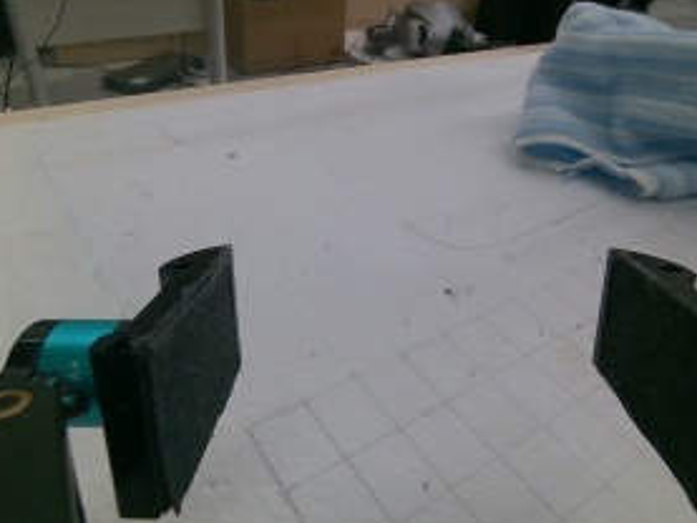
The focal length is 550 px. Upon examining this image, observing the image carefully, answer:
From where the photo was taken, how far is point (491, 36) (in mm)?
2637

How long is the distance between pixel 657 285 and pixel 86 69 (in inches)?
101.48

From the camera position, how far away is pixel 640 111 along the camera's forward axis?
318 mm

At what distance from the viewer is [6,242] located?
0.765 ft

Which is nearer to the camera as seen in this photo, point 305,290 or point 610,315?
point 610,315

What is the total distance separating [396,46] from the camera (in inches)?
96.70

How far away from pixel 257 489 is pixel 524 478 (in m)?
0.08

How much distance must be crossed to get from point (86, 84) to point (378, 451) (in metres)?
2.34

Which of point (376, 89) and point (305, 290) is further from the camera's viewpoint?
point (376, 89)

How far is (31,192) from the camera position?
10.47 inches

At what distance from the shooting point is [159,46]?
224.9 cm

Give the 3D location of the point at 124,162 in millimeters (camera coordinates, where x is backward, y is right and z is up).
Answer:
(-297, -120, 54)

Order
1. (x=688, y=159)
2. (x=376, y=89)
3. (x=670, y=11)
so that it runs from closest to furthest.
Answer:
(x=688, y=159)
(x=376, y=89)
(x=670, y=11)

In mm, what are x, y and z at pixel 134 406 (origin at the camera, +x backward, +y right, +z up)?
(-70, -27, -18)

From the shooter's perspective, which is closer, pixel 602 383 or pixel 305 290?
pixel 602 383

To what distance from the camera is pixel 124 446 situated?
2.81 inches

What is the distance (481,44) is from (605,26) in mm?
2201

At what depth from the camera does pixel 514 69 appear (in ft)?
1.63

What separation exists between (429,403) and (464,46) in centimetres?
240.8

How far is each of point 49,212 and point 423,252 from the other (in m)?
0.17

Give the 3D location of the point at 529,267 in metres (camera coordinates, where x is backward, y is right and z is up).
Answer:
(-0.243, 0.082, -0.003)

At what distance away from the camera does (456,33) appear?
234.1 centimetres

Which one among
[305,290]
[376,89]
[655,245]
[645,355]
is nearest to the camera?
[645,355]
